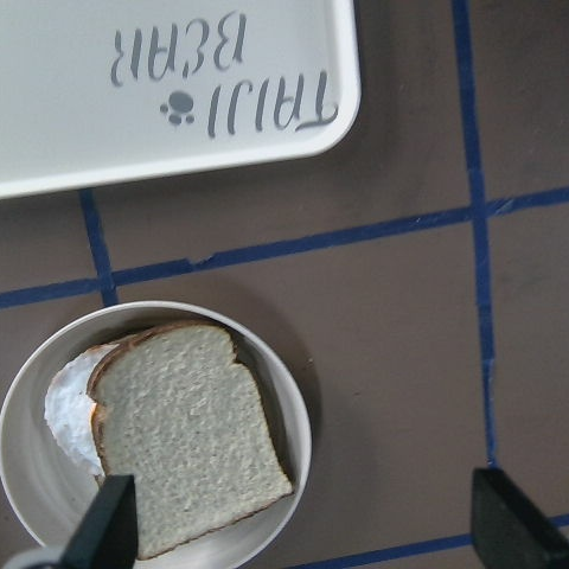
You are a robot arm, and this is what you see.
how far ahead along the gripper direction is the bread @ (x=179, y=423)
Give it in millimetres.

about 172 millimetres

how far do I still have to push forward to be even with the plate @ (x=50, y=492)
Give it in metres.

about 0.201 metres

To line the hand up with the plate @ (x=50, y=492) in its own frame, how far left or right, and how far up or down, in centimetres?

15.4 centimetres to the left and 10.0 centimetres down

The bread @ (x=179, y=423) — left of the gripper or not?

yes

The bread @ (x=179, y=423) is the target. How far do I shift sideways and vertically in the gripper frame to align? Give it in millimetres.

62 millimetres to the left and 42 millimetres down

